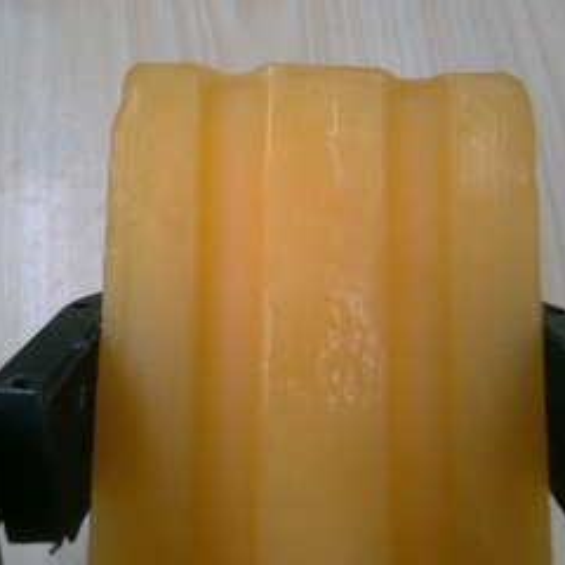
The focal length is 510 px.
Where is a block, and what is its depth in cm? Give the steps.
Pixel: (314, 293)
Edge pixels: (104, 314), (542, 314)
Span in pixels = 542 - 104 = 438 px
Physical span ≈ 6.5 cm
Depth = focal length * physical span / span in pixels = 510 * 6.5 / 438 = 7.6 cm
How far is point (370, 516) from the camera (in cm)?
7.1
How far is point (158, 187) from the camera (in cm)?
7.7
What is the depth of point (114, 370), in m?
0.075
